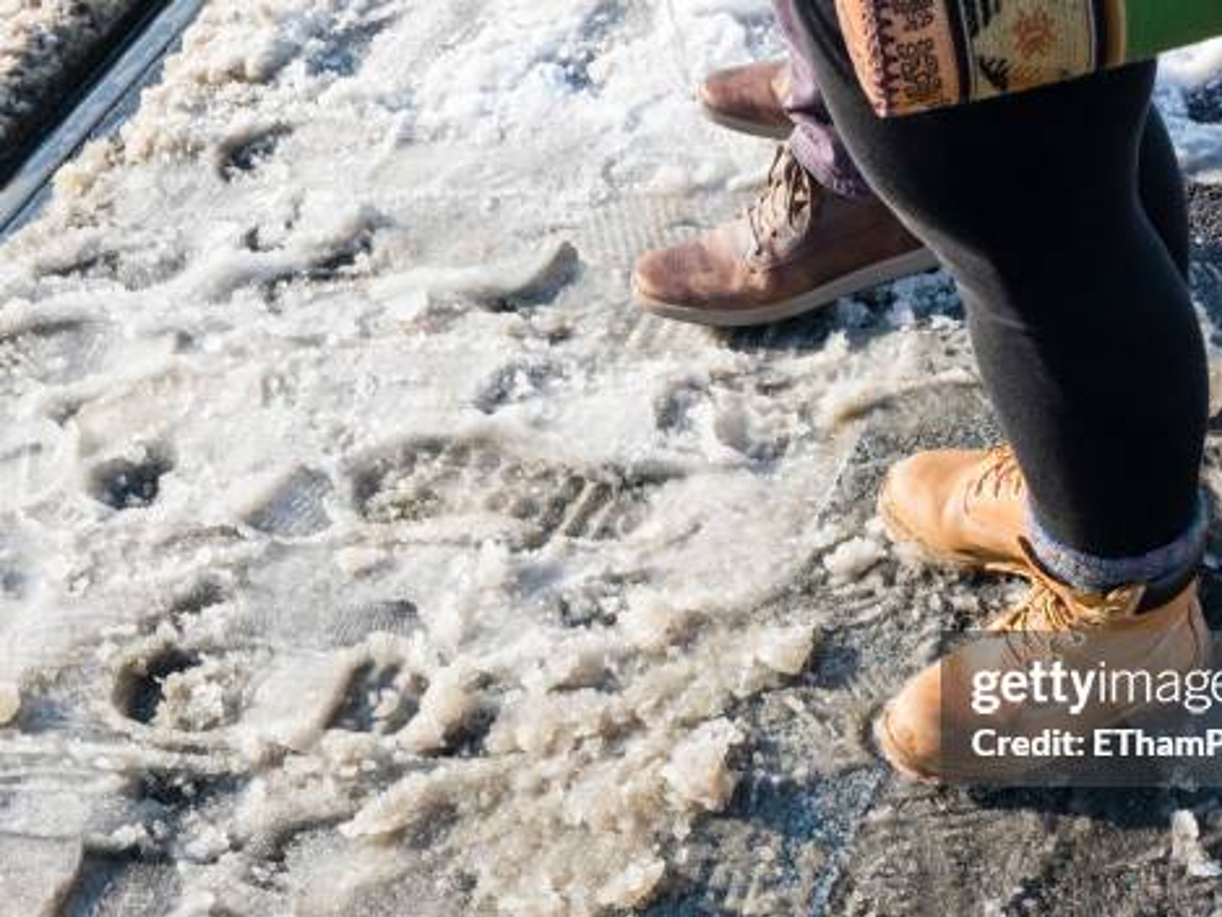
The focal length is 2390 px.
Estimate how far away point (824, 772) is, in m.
1.805
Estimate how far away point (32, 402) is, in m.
2.158
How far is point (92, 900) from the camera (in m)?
1.786
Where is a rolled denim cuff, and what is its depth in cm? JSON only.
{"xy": [1116, 566], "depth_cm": 163.5}
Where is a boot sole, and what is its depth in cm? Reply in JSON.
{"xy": [1027, 780], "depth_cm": 177.5}
